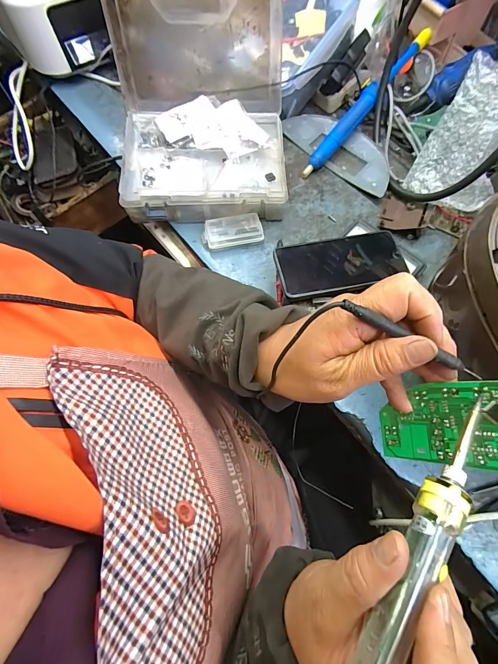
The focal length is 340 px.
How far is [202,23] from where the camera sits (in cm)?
47.6

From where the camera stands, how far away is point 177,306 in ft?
1.080

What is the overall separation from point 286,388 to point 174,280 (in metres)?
0.177

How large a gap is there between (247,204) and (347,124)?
0.231 meters

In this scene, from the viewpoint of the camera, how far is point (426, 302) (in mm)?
193

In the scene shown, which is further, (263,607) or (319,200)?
(319,200)

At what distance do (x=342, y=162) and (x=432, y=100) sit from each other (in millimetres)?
199

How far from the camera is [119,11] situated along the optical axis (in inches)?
18.27

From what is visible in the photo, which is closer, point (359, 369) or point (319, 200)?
point (359, 369)

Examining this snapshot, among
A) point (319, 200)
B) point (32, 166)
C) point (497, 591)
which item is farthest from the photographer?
point (32, 166)

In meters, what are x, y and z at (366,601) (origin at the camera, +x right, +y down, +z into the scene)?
(0.060, 0.137, 0.164)

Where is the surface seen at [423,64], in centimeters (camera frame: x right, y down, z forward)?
(34.2, -51.7, 63.8)

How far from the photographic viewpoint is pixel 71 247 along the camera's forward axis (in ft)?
1.013

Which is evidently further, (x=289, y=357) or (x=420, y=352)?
(x=289, y=357)

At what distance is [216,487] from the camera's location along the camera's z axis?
10.61 inches

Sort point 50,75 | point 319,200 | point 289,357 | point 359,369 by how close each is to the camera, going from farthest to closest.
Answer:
point 50,75, point 319,200, point 289,357, point 359,369

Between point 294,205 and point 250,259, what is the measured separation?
12.3 centimetres

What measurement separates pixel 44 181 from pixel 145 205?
312mm

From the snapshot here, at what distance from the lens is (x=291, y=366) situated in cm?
23.3

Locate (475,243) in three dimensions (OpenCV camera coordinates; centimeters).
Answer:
(17.5, -6.7, 24.7)

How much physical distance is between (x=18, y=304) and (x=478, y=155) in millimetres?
556

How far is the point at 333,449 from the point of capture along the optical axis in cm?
51.4

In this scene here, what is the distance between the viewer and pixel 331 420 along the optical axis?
0.506m
